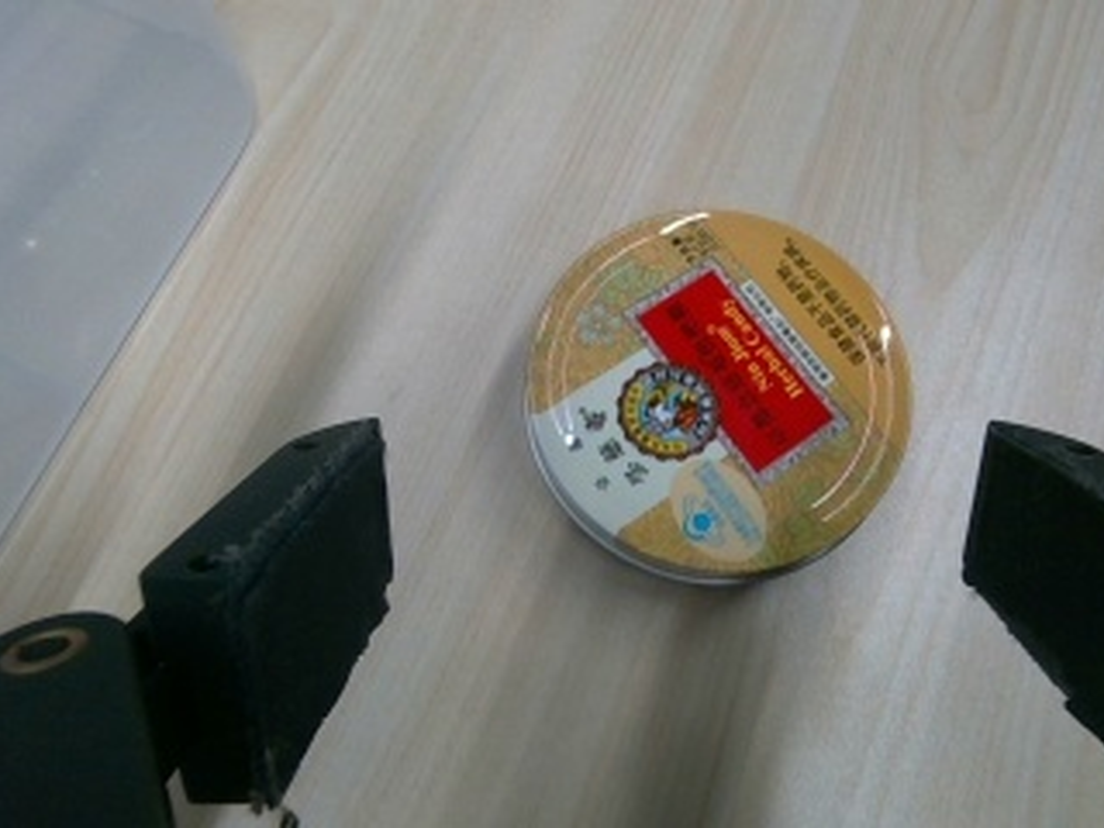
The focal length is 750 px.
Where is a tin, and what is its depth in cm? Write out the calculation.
Location: (719, 395)
Edge pixels: (529, 396), (909, 396)
Span in the image = 909 − 529 = 380 px
True span ≈ 6.9 cm
Distance from the camera = focal length × true span ÷ span in the image = 750 × 6.9 ÷ 380 = 13.6 cm
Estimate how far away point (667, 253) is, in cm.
14.4
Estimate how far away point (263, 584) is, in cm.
6.6
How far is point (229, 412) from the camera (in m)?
0.156
